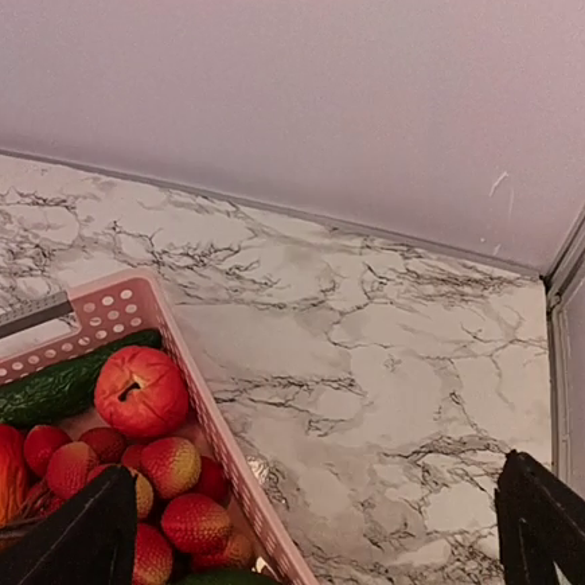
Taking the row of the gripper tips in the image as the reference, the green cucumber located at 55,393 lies above it.
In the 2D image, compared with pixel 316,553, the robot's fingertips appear higher.
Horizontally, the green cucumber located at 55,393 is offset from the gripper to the left.
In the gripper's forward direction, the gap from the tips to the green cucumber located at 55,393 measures 15.8cm.
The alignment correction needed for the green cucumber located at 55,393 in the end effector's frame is 18.2cm left and 12.6cm down.
